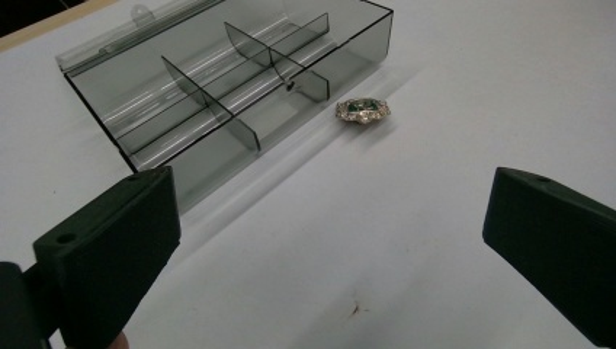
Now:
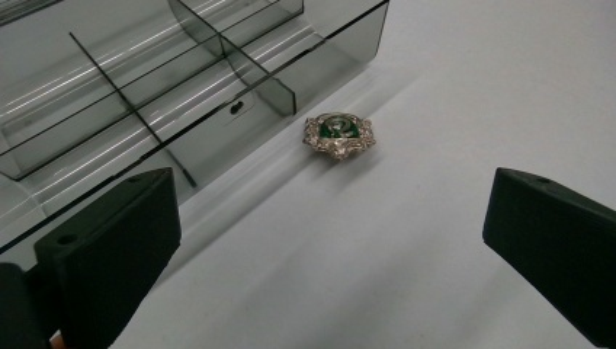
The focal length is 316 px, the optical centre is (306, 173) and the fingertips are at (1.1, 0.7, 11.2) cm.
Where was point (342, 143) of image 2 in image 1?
[366, 113]
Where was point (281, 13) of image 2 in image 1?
[310, 33]
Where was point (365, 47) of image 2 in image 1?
[377, 49]
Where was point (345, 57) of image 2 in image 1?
[362, 59]
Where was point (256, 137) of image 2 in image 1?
[299, 119]
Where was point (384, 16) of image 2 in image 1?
[390, 24]
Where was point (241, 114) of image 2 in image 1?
[287, 100]
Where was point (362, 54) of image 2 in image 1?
[375, 55]
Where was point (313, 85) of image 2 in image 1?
[339, 81]
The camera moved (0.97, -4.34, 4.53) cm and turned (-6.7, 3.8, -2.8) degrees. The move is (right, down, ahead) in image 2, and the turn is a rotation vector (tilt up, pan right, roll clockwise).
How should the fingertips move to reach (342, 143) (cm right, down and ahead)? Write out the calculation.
Same point in image 1: (366, 113)
Lens distortion: small
Without the rotation = (366, 113) rotated by (6.7, -3.8, 2.8) degrees = (350, 77)
Parallax in y = 77 - 143 = -66 px
Pixels from centre = 77 - 173 = -96 px
Depth = (focal length * move down - pixels from centre * move ahead) / parallax = (316 * (-4.34) - (-96) * 4.53) / (-66) = (-1371.44 - (-434.88)) / (-66) = -936.56 / (-66) = 14.2 cm
Right of the camera = (x - centre x) * depth / focal length = (342 - 306) * 14.2 / 316 = 1.6 cm
Down from the camera = (y - centre y) * depth / focal length = (143 - 173) * 14.2 / 316 = -1.3 cm
Offset = (right, down, depth) - fingertips = (1.6, -1.3, 14.2) - (1.1, 0.7, 11.2) = (0.5, -2.0, 3.0) cm
Between the fingers? no
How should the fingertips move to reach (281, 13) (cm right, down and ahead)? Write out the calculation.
Same point in image 1: (310, 33)
Lens distortion: small
Without the rotation = (310, 33) rotated by (6.7, -3.8, 2.8) degrees = (297, -14)
Parallax in y = -14 - 13 = -27 px
Pixels from centre = -14 - 173 = -187 px
Depth = (focal length * move down - pixels from centre * move ahead) / parallax = (316 * (-4.34) - (-187) * 4.53) / (-27) = (-1371.44 - (-847.11)) / (-27) = -524.33 / (-27) = 19.4 cm
Right of the camera = (x - centre x) * depth / focal length = (281 - 306) * 19.4 / 316 = -1.5 cm
Down from the camera = (y - centre y) * depth / focal length = (13 - 173) * 19.4 / 316 = -9.8 cm
Offset = (right, down, depth) - fingertips = (-1.5, -9.8, 19.4) - (1.1, 0.7, 11.2) = (-2.6, -10.5, 8.2) cm
Between the fingers? no
